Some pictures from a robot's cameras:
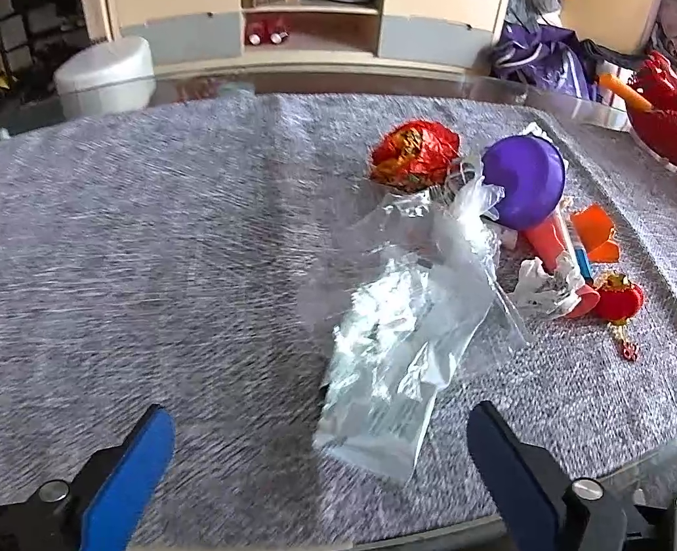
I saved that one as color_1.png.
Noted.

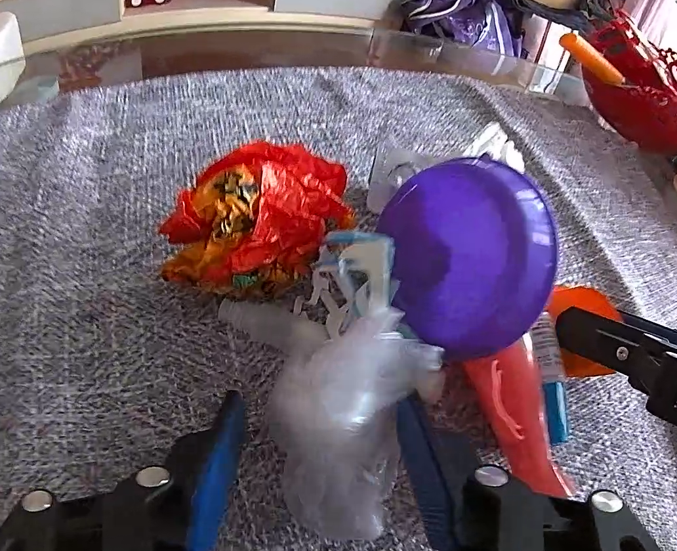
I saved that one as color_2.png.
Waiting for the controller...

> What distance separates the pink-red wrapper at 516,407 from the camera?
The camera is 12.3 cm from the pink-red wrapper at 516,407.
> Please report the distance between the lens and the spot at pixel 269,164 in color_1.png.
30.8 cm, roughly.
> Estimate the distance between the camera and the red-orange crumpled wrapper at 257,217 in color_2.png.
Close to 12.4 cm.
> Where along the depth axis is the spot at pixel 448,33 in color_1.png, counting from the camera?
Somewhere near 131.4 cm.
